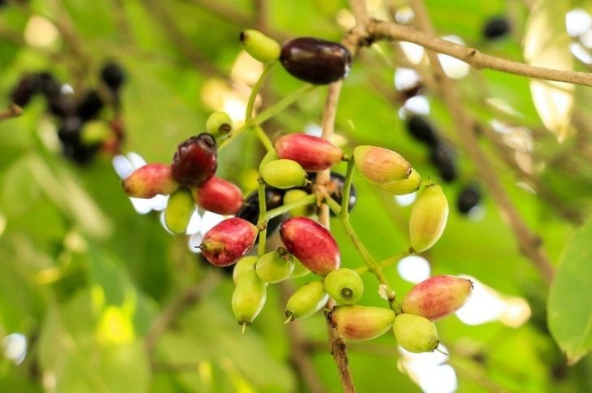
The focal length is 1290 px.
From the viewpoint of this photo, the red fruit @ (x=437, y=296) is 33.7 cm away.
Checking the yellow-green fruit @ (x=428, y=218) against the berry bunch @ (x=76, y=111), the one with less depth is the yellow-green fruit.
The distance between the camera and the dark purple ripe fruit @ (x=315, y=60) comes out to 39.2 cm.
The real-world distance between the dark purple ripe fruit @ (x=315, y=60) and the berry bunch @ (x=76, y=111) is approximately 26.3 cm.
